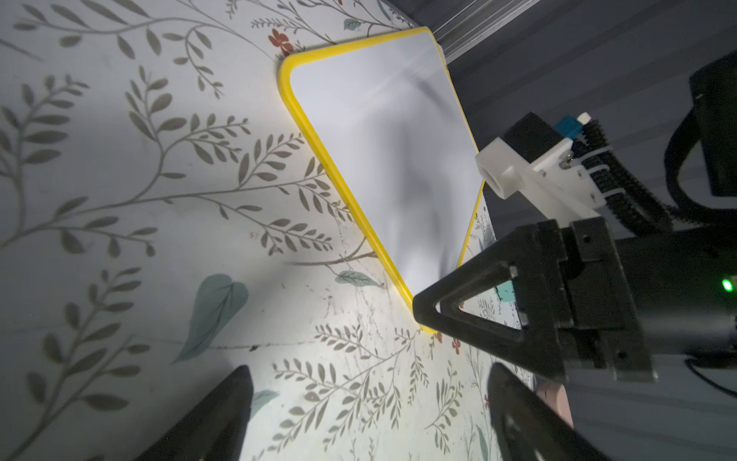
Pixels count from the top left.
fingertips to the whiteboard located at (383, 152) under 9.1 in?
yes
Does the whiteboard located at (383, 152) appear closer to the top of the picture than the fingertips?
yes
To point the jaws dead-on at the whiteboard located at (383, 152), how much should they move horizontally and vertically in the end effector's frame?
right by 0.5 in, then up by 1.8 in
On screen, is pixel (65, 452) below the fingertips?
yes
